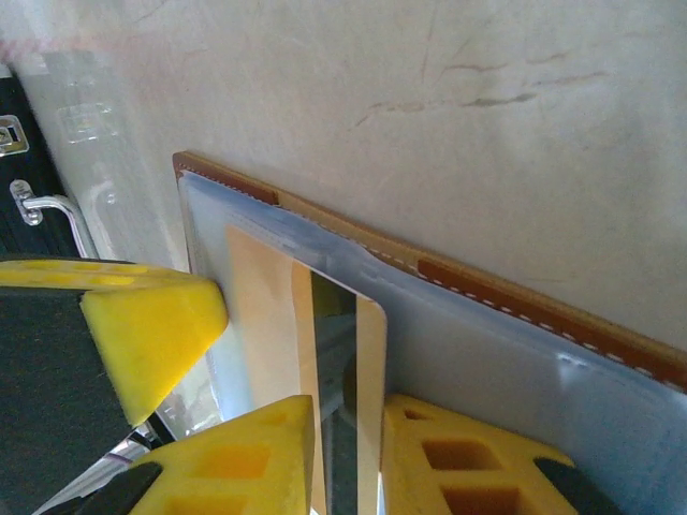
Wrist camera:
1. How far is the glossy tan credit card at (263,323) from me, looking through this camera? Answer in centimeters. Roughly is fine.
It's about 12 centimeters away.
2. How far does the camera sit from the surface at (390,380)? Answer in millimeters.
The depth is 89 millimeters.
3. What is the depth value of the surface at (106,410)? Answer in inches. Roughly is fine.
The depth is 4 inches.
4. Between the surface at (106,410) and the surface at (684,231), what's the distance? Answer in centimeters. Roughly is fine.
About 11 centimeters, straight-line.
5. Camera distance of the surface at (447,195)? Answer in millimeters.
The camera is 67 millimeters from the surface at (447,195).
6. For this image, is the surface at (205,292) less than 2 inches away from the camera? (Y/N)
N
